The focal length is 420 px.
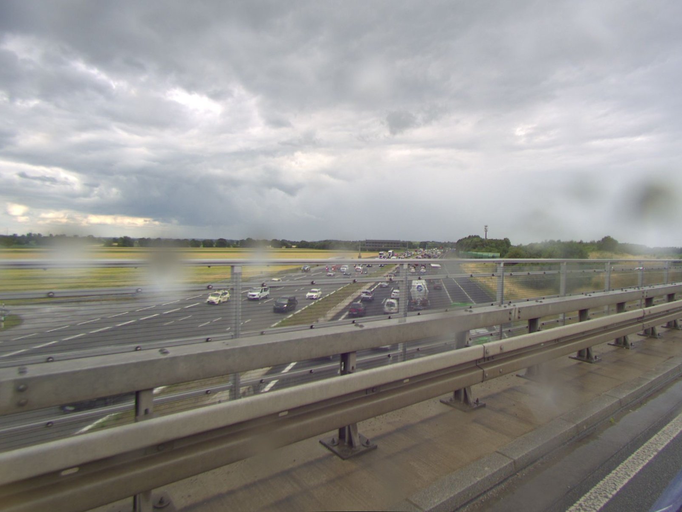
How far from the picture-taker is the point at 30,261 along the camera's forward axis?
2.71 m

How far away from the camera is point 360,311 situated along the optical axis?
5170 cm

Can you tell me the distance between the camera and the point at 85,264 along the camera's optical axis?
9.63ft

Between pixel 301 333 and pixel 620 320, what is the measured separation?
3446cm

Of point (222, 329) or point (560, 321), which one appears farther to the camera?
point (222, 329)

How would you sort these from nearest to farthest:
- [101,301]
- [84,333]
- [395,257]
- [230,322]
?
1. [101,301]
2. [395,257]
3. [84,333]
4. [230,322]

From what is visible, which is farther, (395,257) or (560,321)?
(560,321)

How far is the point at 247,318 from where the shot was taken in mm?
51989

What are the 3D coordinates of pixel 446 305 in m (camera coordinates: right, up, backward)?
(1.33, -0.60, -5.25)

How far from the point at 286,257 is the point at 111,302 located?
1.37m

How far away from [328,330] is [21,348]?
84.3 ft

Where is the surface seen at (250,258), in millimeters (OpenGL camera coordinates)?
(-749, -20, -3588)

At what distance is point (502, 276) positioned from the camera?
5.97 metres

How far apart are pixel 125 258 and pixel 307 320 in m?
42.3

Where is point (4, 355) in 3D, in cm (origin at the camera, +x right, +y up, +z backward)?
(-2540, -723, -3345)

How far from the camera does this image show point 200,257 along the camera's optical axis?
3.30m

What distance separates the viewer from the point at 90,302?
2929 millimetres

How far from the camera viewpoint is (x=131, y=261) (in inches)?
120

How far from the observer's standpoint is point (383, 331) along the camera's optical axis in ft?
123

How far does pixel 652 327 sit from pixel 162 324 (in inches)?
1851

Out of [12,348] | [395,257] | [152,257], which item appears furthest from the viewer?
[12,348]

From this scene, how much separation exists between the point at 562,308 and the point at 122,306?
447 cm
